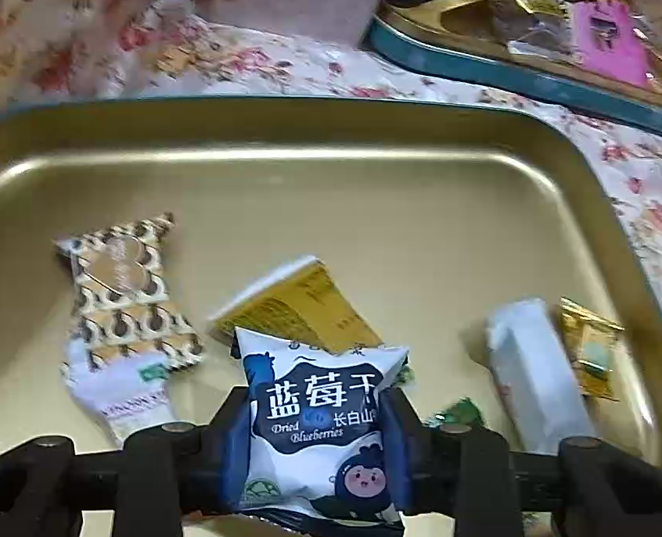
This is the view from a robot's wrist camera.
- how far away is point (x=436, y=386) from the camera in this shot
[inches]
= 9.2
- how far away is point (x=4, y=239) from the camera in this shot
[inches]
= 8.8
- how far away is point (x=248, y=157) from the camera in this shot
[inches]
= 10.9
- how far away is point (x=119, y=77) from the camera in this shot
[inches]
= 11.9
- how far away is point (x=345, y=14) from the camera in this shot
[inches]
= 13.0
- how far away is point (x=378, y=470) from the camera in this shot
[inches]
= 5.1
